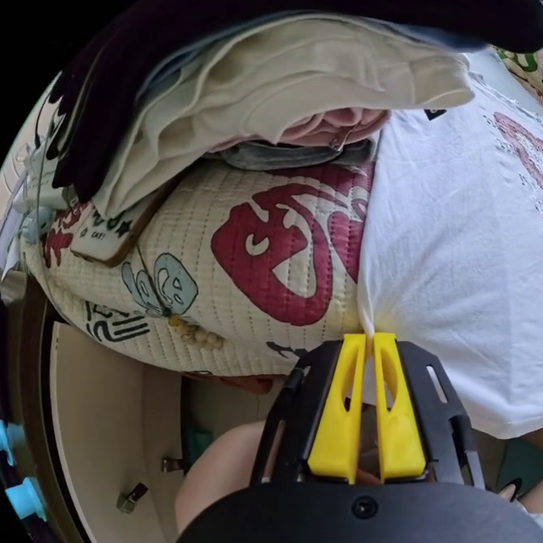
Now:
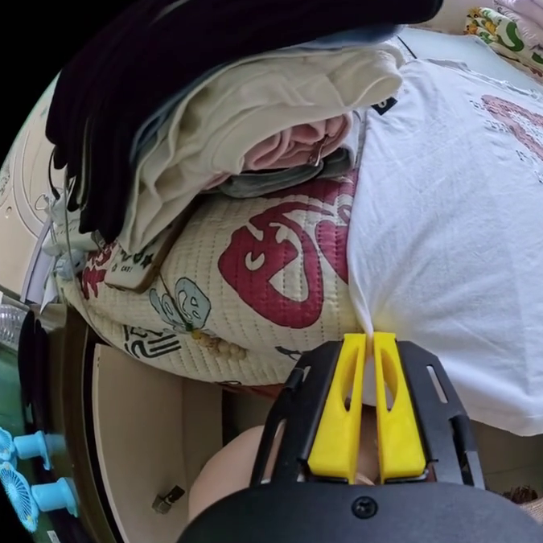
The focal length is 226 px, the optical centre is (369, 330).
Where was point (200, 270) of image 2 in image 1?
[188, 247]
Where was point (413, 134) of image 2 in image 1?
[428, 138]
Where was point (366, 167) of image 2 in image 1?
[383, 163]
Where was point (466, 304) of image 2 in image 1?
[467, 318]
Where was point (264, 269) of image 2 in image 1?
[267, 255]
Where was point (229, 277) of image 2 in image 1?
[224, 260]
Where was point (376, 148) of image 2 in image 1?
[392, 144]
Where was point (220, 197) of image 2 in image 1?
[218, 164]
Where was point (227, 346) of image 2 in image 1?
[204, 335]
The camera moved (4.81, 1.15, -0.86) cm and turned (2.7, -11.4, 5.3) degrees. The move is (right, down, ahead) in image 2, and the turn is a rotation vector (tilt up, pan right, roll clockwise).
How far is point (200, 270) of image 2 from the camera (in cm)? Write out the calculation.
In image 1: (188, 247)
Lens distortion: too large to triangulate
Estimated depth ~ 20.0 cm
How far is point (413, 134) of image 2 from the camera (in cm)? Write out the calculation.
In image 1: (428, 138)
Lens distortion: too large to triangulate
Estimated depth ~ 27.3 cm
